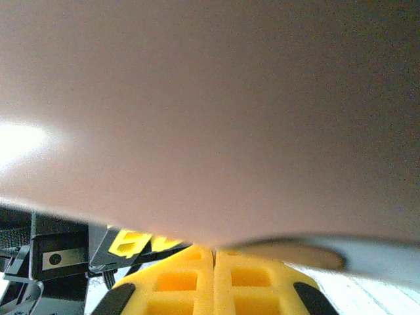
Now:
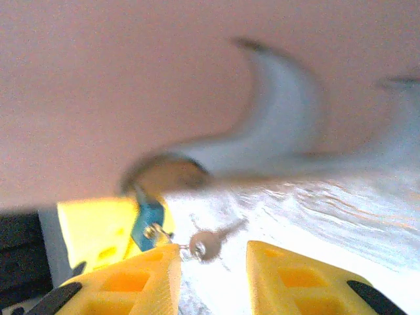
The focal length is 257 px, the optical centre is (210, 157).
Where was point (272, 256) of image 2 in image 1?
on the gripper
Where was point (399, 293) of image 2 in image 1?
out of view
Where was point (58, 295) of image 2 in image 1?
on the gripper
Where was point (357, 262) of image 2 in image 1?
out of view
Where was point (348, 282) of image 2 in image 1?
on the gripper
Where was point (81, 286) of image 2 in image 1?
on the gripper
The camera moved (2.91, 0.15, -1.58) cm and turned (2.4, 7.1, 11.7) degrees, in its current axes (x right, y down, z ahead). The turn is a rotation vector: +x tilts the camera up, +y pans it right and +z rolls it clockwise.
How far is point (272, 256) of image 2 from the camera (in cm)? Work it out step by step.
In image 1: it moves with the camera, so can't triangulate
Depth by eye ≈ 7.9 cm
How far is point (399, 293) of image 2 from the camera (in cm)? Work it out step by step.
In image 1: out of view, so can't triangulate
Depth by eye ≈ 11.0 cm
